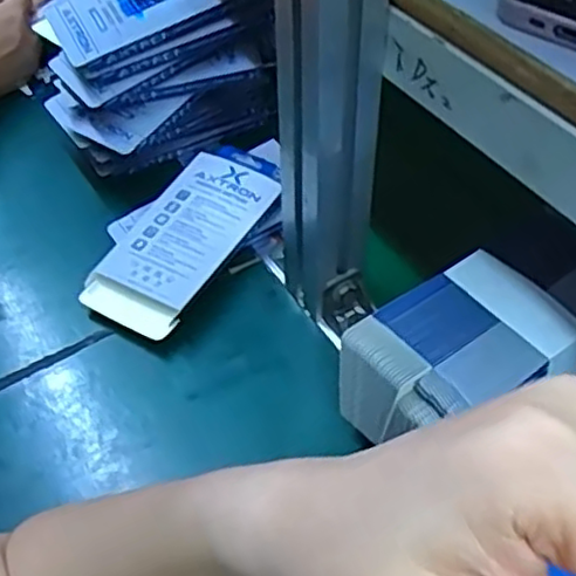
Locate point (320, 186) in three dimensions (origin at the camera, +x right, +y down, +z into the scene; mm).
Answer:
(19, -60, 458)

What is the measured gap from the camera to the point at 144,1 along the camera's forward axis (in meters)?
0.557

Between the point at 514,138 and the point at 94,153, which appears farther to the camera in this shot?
the point at 94,153

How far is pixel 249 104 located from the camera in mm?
614

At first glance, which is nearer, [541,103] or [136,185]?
[541,103]

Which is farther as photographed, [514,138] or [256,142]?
[256,142]

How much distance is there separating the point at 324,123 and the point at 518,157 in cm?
11.9

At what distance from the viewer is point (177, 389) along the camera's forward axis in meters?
0.496

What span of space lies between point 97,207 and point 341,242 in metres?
0.221

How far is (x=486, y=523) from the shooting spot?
0.146 meters

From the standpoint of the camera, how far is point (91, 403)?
0.485m

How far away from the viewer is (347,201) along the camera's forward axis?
0.469 metres

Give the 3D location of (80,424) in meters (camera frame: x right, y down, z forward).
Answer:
(-0.132, 0.087, 0.477)

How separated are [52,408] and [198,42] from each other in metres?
0.285

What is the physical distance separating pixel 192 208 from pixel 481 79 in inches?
10.53

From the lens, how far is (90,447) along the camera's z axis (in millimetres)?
468

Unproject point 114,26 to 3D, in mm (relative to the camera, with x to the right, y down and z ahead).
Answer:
(-129, -194, 562)

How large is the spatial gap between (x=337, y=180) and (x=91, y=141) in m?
0.218

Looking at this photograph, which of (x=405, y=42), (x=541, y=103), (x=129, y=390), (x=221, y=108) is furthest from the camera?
(x=221, y=108)

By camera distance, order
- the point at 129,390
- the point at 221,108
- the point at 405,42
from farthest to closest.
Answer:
the point at 221,108 → the point at 129,390 → the point at 405,42

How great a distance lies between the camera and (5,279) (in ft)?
1.833

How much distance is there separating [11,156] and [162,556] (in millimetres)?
498

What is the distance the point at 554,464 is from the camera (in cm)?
14.4
